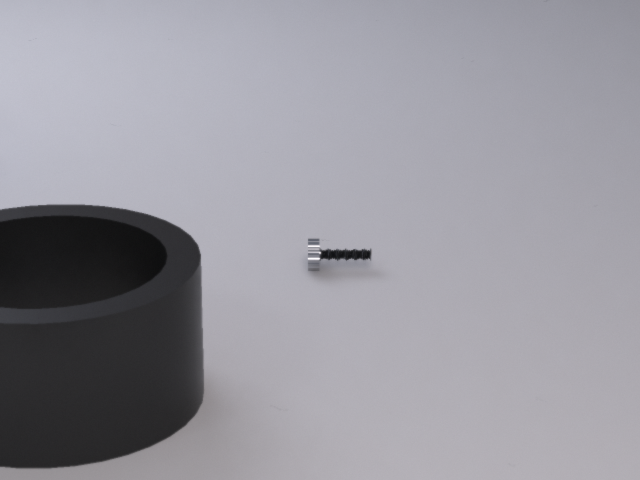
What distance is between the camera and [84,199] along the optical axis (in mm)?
772

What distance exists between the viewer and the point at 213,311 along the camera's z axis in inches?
26.30

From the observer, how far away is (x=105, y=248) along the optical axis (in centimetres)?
62.5

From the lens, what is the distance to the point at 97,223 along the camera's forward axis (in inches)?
24.50

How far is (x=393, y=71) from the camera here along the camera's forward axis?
36.99 inches

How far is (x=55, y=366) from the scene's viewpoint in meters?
0.549

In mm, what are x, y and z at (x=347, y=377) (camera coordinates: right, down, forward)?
(9, 46, 619)

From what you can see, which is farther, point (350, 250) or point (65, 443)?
point (350, 250)

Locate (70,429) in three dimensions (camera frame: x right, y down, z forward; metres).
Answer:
(-0.075, 0.057, 0.558)

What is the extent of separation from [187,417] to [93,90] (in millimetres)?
353

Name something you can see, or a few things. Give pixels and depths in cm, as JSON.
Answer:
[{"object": "bolt", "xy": [332, 254], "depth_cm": 69.9}]

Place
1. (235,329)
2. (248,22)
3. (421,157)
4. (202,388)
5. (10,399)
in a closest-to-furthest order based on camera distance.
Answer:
(10,399)
(202,388)
(235,329)
(421,157)
(248,22)

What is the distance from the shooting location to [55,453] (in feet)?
1.838

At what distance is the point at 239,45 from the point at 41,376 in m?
0.457

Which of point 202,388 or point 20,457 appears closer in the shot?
point 20,457

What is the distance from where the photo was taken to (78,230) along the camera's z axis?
62.5 centimetres

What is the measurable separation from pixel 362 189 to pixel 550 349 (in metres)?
0.167

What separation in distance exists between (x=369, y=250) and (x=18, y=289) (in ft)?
0.461
